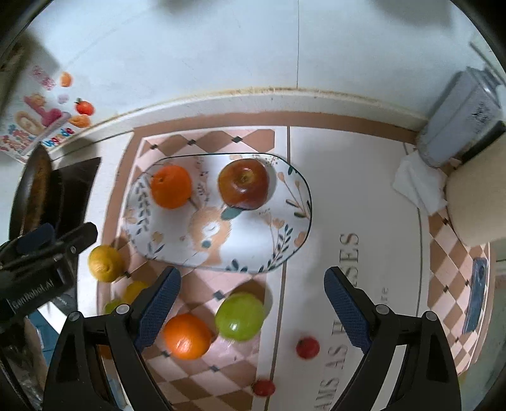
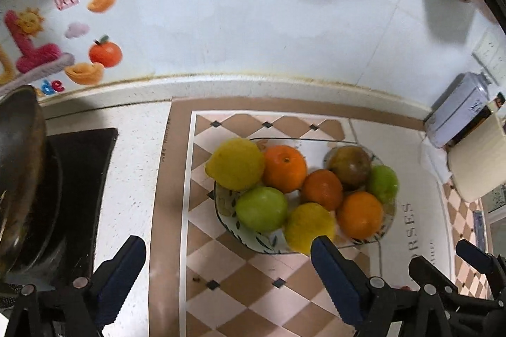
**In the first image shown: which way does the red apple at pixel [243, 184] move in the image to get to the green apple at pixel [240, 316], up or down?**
down

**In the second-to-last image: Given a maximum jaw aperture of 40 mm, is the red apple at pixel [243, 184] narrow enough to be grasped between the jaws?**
no

